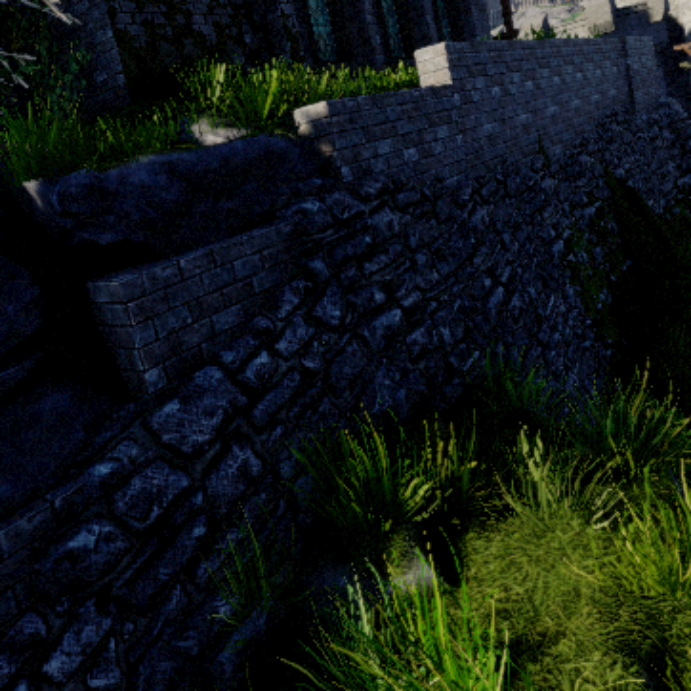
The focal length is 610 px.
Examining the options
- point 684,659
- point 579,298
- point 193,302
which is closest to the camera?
point 684,659

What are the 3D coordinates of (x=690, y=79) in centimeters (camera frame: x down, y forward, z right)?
(-1782, 3915, 2280)

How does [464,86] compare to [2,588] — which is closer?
[2,588]

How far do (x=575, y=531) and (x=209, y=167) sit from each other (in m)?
4.30

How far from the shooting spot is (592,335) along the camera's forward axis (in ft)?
36.4

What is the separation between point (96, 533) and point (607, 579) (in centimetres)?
337

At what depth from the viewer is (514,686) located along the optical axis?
3797mm

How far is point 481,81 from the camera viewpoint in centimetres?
922

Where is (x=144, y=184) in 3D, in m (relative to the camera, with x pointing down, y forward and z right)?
(-1.42, 5.06, -1.75)

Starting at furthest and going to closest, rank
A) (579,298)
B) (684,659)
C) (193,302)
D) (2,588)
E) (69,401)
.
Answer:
(579,298), (193,302), (69,401), (2,588), (684,659)

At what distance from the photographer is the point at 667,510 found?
14.9 ft

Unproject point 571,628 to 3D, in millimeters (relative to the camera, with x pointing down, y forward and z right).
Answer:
(1583, 3945, 1294)

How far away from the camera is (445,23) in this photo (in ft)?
57.1

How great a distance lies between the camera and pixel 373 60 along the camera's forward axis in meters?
13.9

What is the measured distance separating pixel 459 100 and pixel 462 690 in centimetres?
744

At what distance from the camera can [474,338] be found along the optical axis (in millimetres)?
8244

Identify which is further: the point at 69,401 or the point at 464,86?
the point at 464,86

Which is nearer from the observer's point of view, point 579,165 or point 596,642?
point 596,642

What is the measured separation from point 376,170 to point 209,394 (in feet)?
11.7

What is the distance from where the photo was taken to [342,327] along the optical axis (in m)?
6.14

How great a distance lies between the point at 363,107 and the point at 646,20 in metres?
37.5

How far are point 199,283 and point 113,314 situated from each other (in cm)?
76

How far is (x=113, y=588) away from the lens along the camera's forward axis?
4.44 meters
